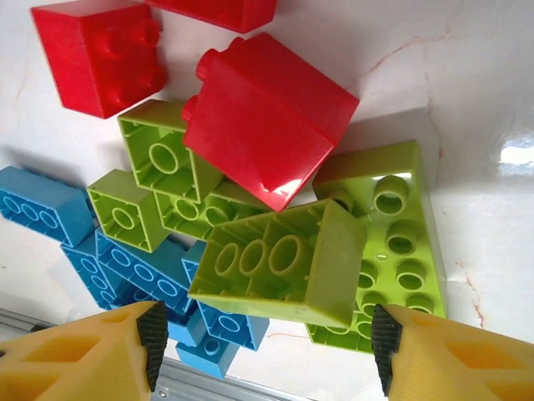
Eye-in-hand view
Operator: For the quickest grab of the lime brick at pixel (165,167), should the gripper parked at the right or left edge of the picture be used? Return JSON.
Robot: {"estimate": "left"}
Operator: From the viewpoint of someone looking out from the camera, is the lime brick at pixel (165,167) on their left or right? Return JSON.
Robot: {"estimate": "left"}
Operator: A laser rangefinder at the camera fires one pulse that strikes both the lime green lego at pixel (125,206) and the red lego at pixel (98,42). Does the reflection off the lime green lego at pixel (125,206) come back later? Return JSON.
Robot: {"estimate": "yes"}
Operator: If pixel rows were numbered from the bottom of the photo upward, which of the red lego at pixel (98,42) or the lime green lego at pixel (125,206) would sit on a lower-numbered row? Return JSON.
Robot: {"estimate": "the lime green lego"}
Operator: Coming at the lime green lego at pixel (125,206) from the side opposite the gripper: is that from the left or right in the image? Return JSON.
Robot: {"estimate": "left"}
